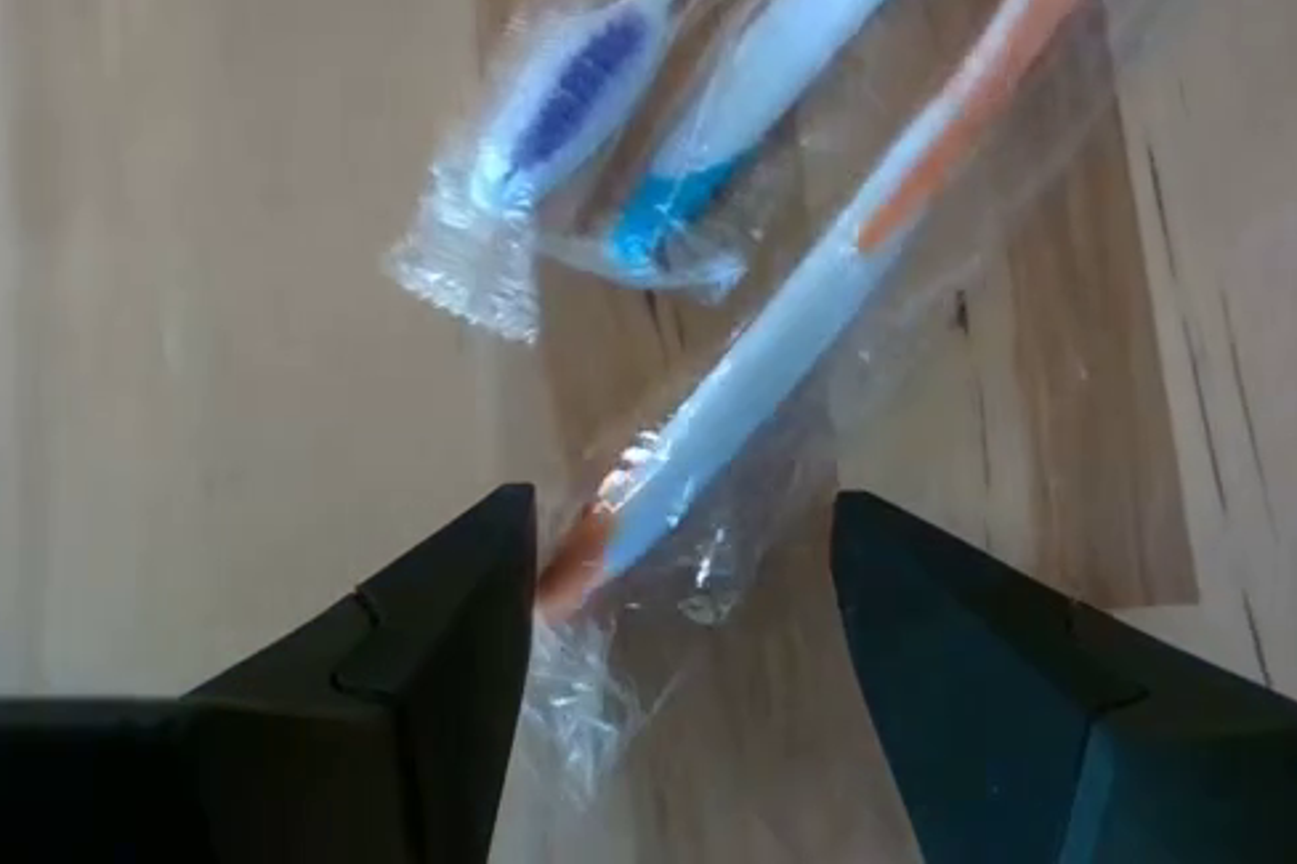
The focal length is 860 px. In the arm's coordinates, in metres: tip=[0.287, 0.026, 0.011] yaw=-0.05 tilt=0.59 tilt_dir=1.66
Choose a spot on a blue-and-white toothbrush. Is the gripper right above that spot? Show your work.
Blue-and-white toothbrush: at (718, 123)
Spot straight below the gripper: (688, 543)
Gap right in the picture ≈ 0.005 m
Gap up in the picture ≈ 0.054 m
Picture right, in the arm's axes = (cos(yaw), sin(yaw)) = (cos(-0.05), sin(-0.05)) = (0.999, -0.050)
Picture up, in the arm's axes = (-sin(yaw), cos(yaw)) = (0.050, 0.999)
Move = gap right × picture right + gap up × picture up = 0.005 × (0.999, -0.050) + 0.054 × (0.050, 0.999) = (0.008, 0.054) m
New position = tip + move = (0.287, 0.026) + (0.008, 0.054) = (0.295, 0.080) m
Distance to move = √(0.008² + 0.054²) = 0.055 m
Lined up (within 0.02 m)? 0.055 ≥ 0.02, so no
